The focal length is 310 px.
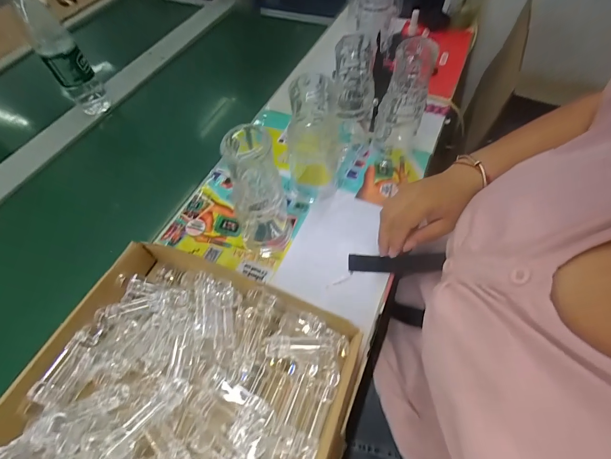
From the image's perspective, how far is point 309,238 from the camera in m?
0.497

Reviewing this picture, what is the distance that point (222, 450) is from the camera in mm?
295

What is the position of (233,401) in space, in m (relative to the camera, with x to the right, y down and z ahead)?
(-0.074, 0.175, 0.314)

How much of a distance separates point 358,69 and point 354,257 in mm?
268

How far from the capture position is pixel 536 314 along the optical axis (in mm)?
217

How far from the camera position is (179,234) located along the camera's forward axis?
1.487 ft

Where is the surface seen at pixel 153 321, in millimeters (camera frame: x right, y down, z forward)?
(-174, 105, 351)

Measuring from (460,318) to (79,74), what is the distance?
2.377 ft

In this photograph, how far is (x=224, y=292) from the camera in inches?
14.43

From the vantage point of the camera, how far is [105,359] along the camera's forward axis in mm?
334

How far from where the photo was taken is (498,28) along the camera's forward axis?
800 millimetres

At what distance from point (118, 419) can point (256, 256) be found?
9.11 inches

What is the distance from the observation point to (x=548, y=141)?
0.367 meters

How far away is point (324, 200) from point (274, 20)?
676mm

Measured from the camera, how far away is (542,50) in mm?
640

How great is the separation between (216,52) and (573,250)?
1075mm

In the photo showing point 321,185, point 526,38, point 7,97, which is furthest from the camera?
point 7,97

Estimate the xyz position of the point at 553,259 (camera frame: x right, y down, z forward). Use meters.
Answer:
(0.180, 0.021, 0.222)

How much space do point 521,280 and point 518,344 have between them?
0.157 feet

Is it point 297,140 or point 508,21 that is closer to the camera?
point 297,140

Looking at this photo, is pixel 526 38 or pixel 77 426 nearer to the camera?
pixel 77 426

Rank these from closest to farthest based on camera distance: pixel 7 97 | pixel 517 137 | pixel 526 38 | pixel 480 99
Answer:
pixel 517 137, pixel 526 38, pixel 480 99, pixel 7 97

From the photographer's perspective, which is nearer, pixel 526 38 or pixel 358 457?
pixel 358 457
